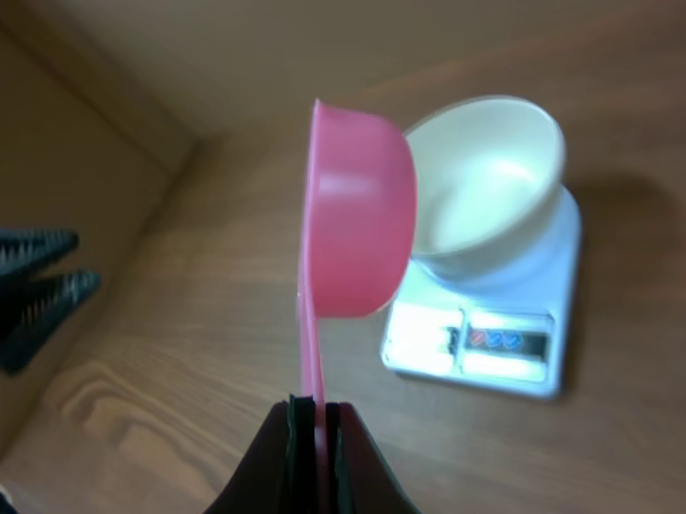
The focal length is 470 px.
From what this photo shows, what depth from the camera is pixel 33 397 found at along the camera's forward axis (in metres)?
0.799

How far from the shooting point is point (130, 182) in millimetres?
948

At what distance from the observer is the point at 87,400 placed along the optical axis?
71.4 centimetres

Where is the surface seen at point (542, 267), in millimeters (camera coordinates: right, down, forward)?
(164, 9, 393)

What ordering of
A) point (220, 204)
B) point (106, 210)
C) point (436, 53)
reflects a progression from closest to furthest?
point (436, 53) < point (220, 204) < point (106, 210)

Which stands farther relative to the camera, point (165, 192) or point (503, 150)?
point (165, 192)

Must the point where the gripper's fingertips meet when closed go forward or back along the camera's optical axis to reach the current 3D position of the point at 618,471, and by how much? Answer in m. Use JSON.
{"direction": "forward", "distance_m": 0.216}

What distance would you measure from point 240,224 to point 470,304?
0.446 m

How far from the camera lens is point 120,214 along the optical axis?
0.929 metres

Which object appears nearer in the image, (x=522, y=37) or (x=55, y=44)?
(x=522, y=37)

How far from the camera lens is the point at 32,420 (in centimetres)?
77.7

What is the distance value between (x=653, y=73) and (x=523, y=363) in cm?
33.0

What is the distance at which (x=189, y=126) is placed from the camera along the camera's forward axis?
3.406ft

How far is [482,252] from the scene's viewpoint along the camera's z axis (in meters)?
0.355

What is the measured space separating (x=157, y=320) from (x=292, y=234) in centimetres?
27.4

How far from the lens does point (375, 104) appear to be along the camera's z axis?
0.724 meters

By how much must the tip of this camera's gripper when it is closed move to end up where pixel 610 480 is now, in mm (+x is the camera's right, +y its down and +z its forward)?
(180, 111, 215)

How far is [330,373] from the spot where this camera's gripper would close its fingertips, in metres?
0.397

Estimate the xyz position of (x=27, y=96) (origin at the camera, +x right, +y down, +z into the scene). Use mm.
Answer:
(-577, -295, 806)

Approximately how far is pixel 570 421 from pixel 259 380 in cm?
32.3

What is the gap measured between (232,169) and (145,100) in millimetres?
291

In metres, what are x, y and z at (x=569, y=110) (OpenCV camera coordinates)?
(0.240, -0.156, 0.504)

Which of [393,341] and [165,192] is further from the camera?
[165,192]

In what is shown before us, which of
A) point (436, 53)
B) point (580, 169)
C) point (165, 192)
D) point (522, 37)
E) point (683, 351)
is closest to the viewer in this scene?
point (683, 351)

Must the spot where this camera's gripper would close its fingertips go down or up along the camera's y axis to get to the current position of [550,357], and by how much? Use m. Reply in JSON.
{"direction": "down", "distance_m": 0.040}

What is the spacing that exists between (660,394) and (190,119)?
970mm

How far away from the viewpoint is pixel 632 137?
1.457 ft
